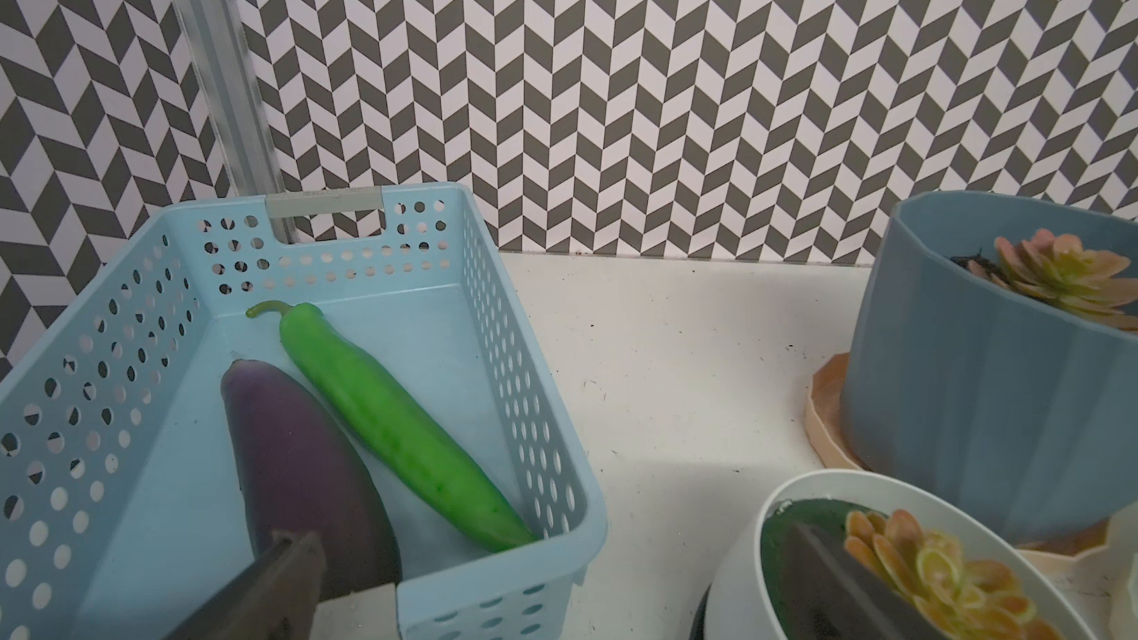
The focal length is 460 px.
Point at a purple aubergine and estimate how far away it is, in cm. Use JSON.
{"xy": [304, 476], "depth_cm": 21.3}
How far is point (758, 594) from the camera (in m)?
0.150
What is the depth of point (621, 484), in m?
0.263
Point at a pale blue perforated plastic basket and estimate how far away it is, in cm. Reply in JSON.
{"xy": [63, 534], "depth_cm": 20.5}
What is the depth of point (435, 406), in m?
0.300
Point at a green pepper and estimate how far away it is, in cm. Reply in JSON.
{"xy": [373, 401], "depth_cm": 26.3}
